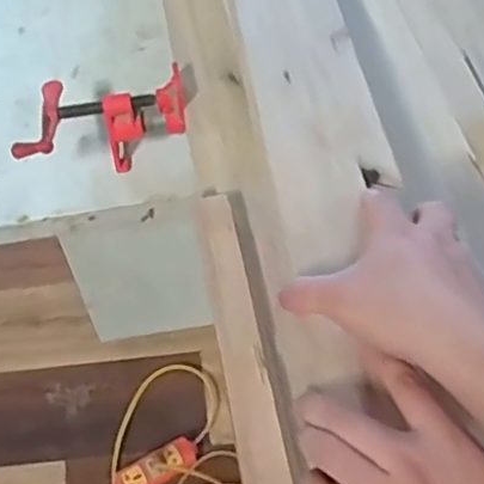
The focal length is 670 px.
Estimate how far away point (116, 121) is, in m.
0.685
